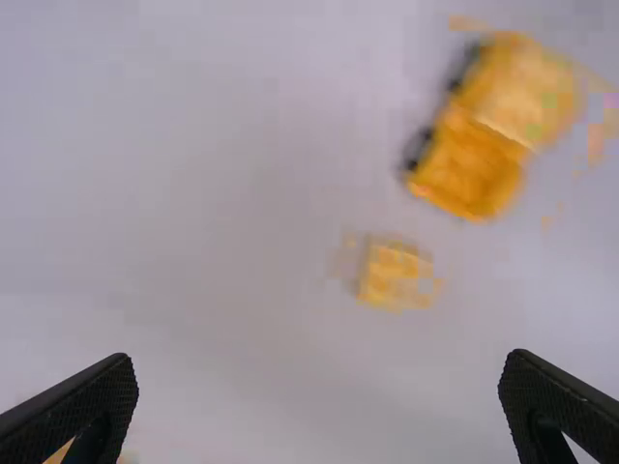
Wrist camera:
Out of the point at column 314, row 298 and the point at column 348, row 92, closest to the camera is the point at column 348, row 92.
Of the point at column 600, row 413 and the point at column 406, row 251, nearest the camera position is the point at column 600, row 413.
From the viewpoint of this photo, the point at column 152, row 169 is 24 cm away.
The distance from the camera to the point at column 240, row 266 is 25 cm.
